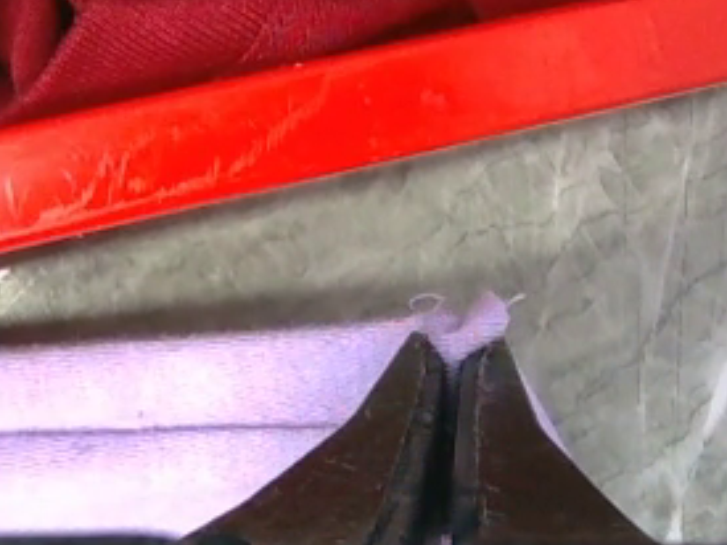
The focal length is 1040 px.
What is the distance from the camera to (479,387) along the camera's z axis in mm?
118

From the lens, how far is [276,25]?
0.423ft

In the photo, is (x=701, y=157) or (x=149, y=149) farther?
(x=701, y=157)

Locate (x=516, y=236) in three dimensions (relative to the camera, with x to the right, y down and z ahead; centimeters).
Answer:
(3.1, -0.7, 20.7)

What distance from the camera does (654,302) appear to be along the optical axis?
210 millimetres

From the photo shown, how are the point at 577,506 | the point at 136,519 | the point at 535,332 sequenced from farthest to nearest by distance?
the point at 535,332 > the point at 136,519 > the point at 577,506

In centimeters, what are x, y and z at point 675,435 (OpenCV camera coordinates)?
(6.5, 3.4, 21.2)

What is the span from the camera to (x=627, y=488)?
0.212m

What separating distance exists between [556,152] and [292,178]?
94 mm

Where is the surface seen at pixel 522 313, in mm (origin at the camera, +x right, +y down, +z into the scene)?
(32, 8, 208)

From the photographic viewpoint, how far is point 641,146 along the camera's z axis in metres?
0.207

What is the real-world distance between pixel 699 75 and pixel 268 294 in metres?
0.102

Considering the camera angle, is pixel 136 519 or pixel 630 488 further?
pixel 630 488

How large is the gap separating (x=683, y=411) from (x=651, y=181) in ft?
0.159

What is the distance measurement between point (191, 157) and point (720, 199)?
127 mm

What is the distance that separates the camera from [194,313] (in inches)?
8.02

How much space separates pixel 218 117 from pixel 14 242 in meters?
0.027

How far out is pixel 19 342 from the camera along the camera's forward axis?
20.1cm

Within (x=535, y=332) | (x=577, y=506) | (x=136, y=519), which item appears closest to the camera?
(x=577, y=506)

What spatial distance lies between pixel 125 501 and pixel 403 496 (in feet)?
0.354

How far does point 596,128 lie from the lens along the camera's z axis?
0.207 m

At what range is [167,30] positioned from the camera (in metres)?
0.128

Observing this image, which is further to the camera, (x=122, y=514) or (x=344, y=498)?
(x=122, y=514)
